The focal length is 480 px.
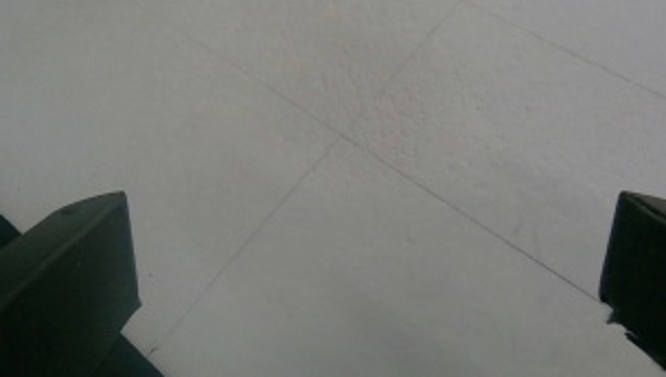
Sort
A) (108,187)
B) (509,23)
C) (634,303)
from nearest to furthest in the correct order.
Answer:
(634,303) < (108,187) < (509,23)

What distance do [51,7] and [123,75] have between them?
63 millimetres

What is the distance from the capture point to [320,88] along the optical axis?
8.03 inches

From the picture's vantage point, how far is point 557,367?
0.507ft

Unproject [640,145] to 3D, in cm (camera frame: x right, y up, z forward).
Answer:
(12.0, 1.7, 18.7)

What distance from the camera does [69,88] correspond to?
0.688ft

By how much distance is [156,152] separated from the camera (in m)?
0.194

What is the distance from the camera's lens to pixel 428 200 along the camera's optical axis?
181 mm

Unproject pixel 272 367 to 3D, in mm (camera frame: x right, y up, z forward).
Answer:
(-20, -59, 159)

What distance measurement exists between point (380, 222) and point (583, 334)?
77mm

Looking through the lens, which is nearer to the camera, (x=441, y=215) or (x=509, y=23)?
(x=441, y=215)

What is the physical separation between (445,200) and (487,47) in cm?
7.7

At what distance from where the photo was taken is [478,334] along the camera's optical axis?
16.0 centimetres

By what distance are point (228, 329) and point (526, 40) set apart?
0.568 feet

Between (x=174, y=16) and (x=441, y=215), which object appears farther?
(x=174, y=16)

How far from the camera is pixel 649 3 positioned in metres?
0.217

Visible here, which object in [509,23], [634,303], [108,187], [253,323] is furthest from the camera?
[509,23]

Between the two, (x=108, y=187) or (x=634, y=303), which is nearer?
(x=634, y=303)

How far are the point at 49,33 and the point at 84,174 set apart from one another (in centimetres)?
8.4

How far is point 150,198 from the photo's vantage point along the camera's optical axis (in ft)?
0.610

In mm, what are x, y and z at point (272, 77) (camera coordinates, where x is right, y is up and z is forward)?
(-26, 49, 207)

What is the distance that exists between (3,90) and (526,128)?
9.02 inches

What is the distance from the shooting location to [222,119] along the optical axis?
0.199 m
